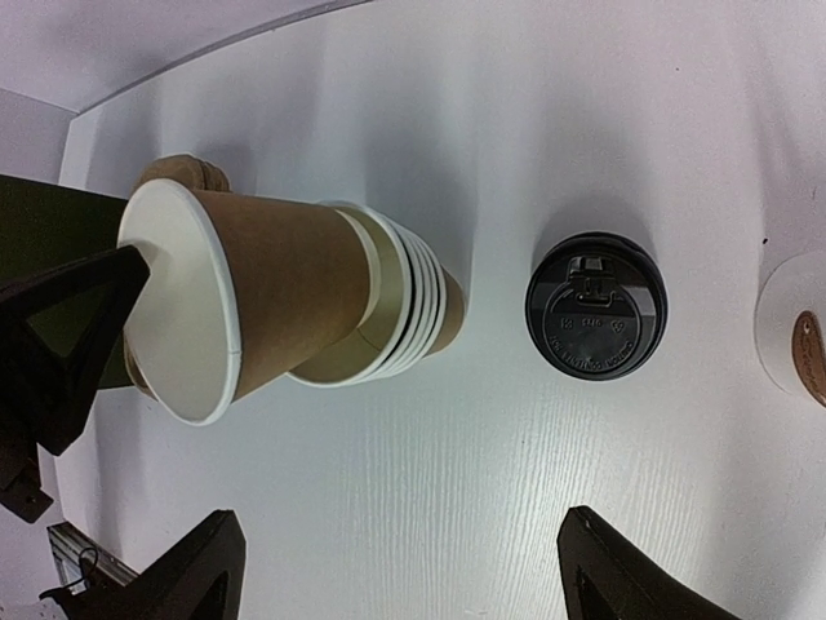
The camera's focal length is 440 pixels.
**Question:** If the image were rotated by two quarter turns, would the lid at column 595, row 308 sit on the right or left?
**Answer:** left

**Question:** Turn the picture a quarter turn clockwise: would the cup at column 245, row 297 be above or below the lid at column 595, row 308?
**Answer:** above

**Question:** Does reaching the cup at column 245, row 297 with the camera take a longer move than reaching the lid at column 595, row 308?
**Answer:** no

